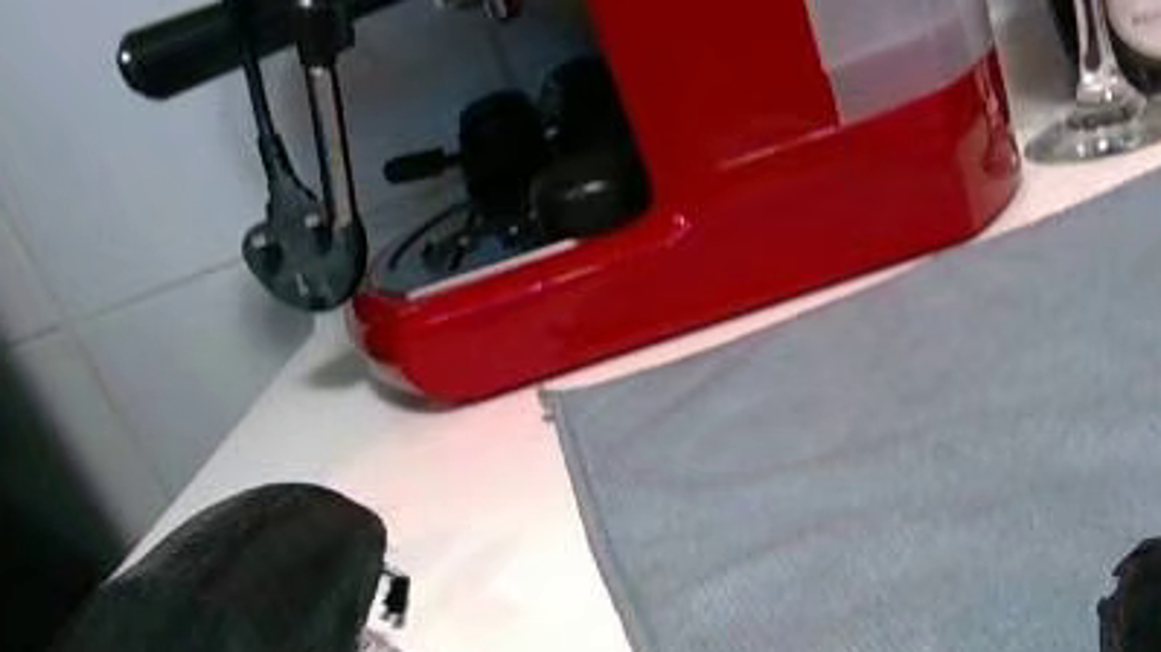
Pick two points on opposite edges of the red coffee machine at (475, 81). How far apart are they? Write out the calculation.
Physical span ≈ 33.2 cm
Edge pixels: (132, 81), (999, 81)
Span in the image = 999 - 132 = 867 px
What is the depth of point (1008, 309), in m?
0.333
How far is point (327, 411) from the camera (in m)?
0.483
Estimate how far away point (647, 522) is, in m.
0.289
